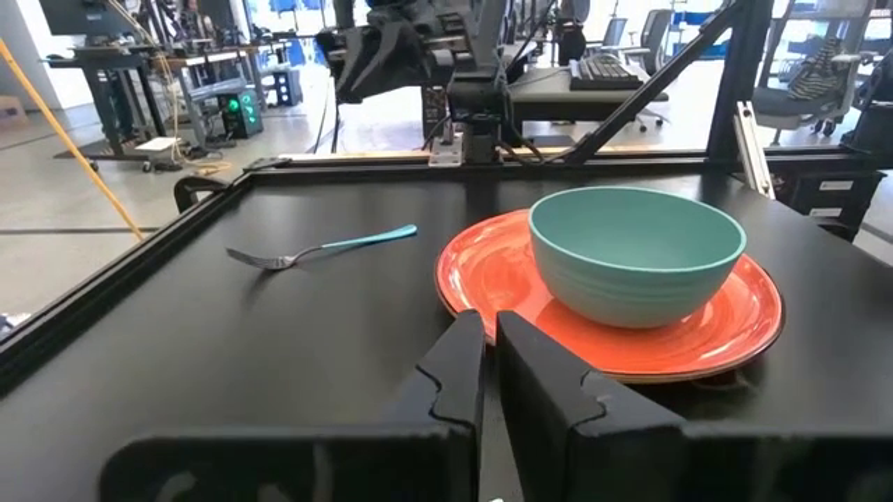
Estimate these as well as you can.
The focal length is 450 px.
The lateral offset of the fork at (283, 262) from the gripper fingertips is 18cm to the left.
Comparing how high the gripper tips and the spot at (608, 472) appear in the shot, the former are higher.
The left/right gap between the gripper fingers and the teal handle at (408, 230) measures 6cm to the left.
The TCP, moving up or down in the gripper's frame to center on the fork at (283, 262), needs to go 11cm down.
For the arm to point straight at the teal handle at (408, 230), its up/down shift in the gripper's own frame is 10cm down.
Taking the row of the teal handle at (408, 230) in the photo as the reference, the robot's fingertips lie below it.
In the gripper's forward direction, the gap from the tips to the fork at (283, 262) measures 34cm.
